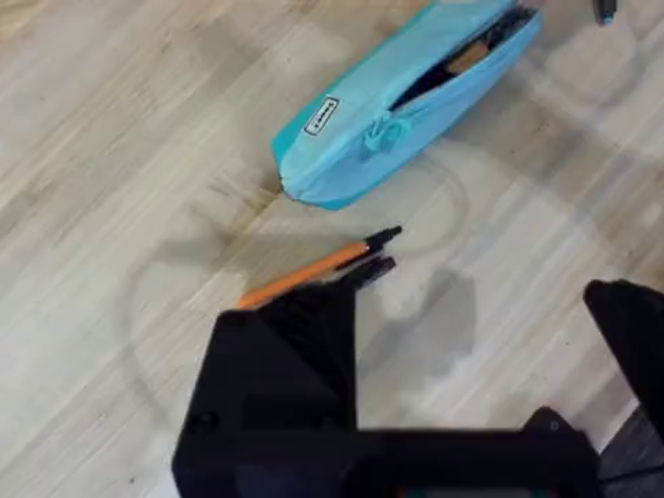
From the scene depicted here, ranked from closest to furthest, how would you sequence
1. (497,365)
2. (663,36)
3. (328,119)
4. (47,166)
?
(328,119)
(47,166)
(497,365)
(663,36)

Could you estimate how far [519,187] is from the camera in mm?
439

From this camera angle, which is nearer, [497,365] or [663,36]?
[497,365]

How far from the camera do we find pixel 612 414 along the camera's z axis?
43.5cm

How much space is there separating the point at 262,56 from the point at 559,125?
10.57 inches

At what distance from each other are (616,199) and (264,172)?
1.039ft

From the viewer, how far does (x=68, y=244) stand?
39.5 cm

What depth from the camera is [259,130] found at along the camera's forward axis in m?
0.417

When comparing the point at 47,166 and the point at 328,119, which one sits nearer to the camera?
the point at 328,119

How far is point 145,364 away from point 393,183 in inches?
9.65

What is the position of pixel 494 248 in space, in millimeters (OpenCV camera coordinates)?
(142, -1, 433)

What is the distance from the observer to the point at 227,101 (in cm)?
41.5

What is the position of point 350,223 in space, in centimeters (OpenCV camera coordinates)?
(1.6, -2.1, 42.0)

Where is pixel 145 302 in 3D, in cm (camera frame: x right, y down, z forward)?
(-14.4, 4.1, 39.8)

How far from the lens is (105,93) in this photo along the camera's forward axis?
405 mm

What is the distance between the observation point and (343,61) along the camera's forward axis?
42.8 cm

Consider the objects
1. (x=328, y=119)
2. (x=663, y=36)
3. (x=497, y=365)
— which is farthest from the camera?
(x=663, y=36)

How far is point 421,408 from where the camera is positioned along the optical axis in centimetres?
41.7

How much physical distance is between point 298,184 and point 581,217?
0.855 feet

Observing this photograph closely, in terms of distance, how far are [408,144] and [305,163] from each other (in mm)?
79

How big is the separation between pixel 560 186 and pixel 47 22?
17.46 inches

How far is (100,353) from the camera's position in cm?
39.2
